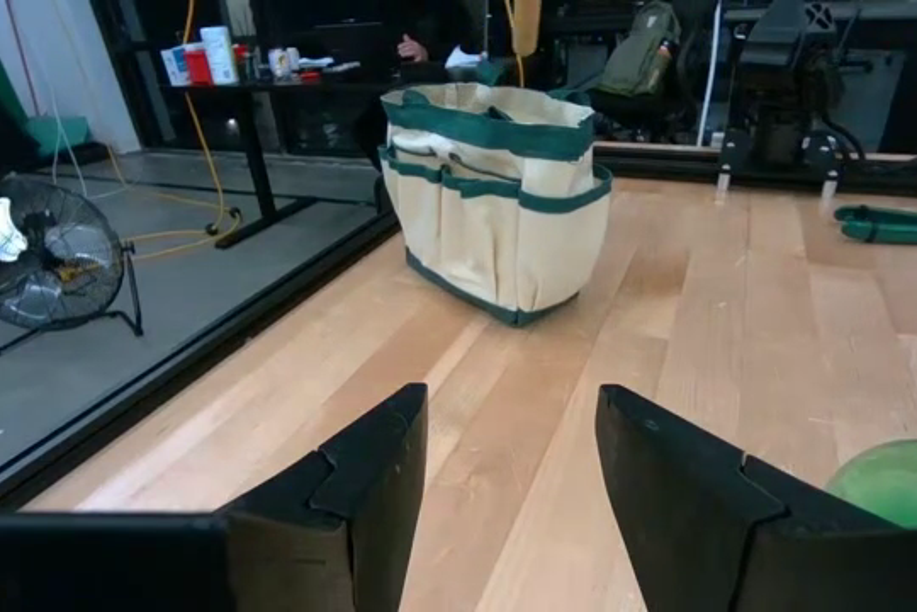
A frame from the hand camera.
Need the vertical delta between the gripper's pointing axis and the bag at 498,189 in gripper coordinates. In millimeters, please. up 8 millimeters
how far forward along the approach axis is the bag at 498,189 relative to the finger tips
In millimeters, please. approx. 266 millimeters
